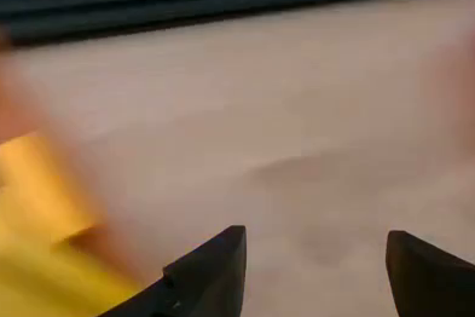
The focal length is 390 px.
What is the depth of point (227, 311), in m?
0.08
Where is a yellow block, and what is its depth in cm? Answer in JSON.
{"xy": [19, 162], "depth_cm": 20.0}
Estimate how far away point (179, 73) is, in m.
0.27
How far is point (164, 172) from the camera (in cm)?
25.3
